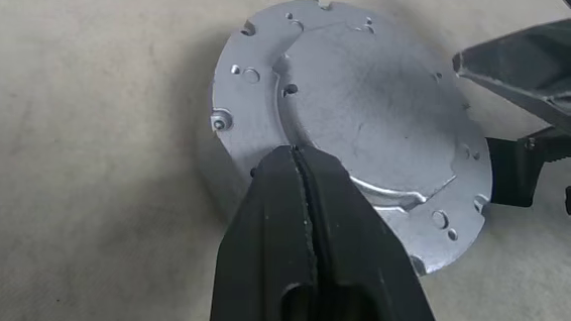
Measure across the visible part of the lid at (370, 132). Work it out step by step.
Real span ≈ 9.2 cm
Endpoints: (213, 74), (491, 178)
Apparent span = √((491 - 213)² + (178 - 74)²) = 297 px
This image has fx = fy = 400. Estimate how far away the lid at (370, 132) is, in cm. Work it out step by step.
Depth = focal length · real span / apparent span = 400 · 9.2 / 297 = 12.4 cm
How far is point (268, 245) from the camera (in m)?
0.06
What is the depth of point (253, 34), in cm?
12.3
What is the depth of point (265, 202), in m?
0.07
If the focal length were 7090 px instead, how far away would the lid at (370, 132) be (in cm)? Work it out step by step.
Depth = focal length · real span / apparent span = 7090 · 9.2 / 297 = 219.6 cm
